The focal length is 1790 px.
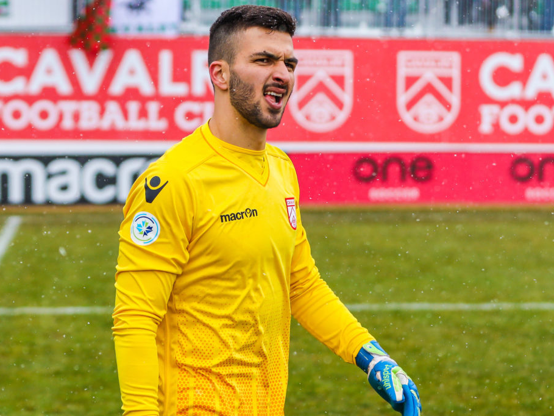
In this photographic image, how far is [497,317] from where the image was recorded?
1606 centimetres

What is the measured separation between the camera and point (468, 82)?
17.9 m

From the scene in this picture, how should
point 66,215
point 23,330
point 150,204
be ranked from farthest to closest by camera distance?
point 66,215 > point 23,330 > point 150,204

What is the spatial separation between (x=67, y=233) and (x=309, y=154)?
7.18 metres

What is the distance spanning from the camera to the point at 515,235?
24.6m

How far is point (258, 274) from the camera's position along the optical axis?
5.18 meters

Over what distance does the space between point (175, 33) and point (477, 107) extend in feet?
11.1

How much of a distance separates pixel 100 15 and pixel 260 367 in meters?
12.8

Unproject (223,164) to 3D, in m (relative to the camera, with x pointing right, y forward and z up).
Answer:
(-0.15, 5.11, 0.12)

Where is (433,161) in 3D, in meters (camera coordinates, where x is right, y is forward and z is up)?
(1.61, 18.44, 0.48)

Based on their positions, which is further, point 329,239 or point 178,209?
point 329,239

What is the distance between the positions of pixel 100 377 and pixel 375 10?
33.5ft

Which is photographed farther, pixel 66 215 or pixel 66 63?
pixel 66 215

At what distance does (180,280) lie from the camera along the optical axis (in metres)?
5.03

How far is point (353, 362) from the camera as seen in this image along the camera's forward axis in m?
5.77

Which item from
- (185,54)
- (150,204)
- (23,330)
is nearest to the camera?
(150,204)

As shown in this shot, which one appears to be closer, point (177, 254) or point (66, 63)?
point (177, 254)

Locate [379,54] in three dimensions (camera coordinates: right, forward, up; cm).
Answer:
(102, 1777, 152)

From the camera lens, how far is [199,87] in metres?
17.9

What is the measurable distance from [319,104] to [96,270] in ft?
10.9

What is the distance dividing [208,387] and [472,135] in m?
13.4

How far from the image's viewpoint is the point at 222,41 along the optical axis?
5156 millimetres

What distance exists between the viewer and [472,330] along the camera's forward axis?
1517cm
